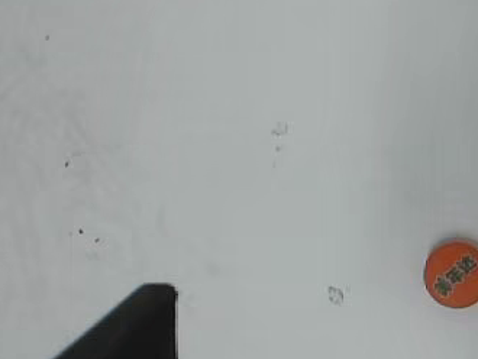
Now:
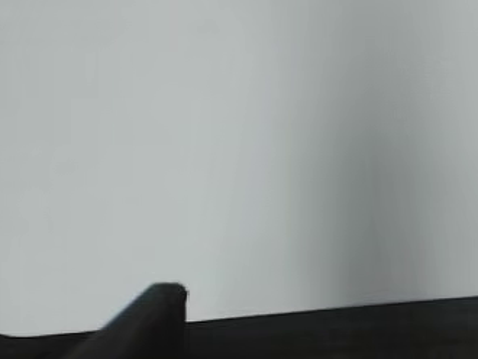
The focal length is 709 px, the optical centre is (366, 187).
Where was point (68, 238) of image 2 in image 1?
out of view
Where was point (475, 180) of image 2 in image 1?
out of view
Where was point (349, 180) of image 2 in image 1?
out of view
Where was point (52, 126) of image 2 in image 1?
out of view
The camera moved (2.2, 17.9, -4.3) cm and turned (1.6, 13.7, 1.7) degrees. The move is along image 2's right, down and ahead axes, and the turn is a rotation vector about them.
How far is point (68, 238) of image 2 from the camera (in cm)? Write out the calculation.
In image 1: out of view, so can't triangulate
Depth ≈ 33.6 cm
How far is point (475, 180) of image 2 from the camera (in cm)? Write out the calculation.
In image 1: out of view, so can't triangulate
Depth ≈ 35.2 cm
